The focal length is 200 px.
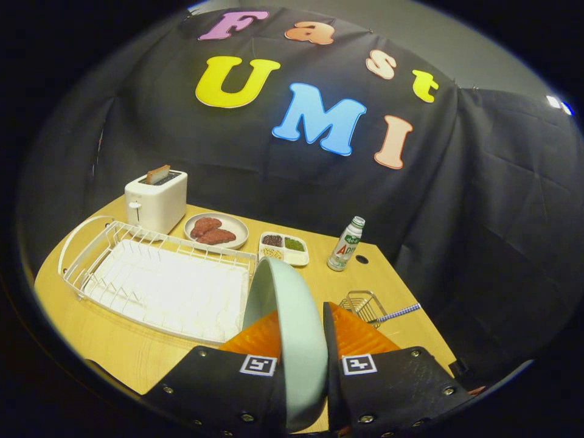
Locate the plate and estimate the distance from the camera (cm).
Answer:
[289,328], 8.4 cm

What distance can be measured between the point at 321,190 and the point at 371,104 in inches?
21.65

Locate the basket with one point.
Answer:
[362,304]

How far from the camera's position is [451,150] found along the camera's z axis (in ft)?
2.640

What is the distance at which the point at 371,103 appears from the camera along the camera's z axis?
739 mm

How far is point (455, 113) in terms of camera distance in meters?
0.743

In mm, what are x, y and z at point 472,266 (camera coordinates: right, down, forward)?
(788, 235, 579)

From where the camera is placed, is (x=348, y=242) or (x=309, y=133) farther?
(x=309, y=133)

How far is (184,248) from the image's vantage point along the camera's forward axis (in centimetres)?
48.5

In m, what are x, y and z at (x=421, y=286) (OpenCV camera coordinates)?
(0.665, 0.402, 0.815)

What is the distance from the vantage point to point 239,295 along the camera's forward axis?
393mm

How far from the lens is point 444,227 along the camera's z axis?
780 millimetres

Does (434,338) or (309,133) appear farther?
(309,133)

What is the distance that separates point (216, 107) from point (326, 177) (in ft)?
1.960

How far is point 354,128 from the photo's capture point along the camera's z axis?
779mm

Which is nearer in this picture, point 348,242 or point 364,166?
point 348,242

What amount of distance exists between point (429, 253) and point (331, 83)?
3.491ft

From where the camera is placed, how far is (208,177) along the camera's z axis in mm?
758

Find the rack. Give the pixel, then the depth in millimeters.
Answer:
(162, 282), 348 millimeters

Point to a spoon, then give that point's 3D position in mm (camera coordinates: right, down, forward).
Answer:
(399, 313), at (193, 198, 285)

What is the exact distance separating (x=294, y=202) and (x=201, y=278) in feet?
1.837
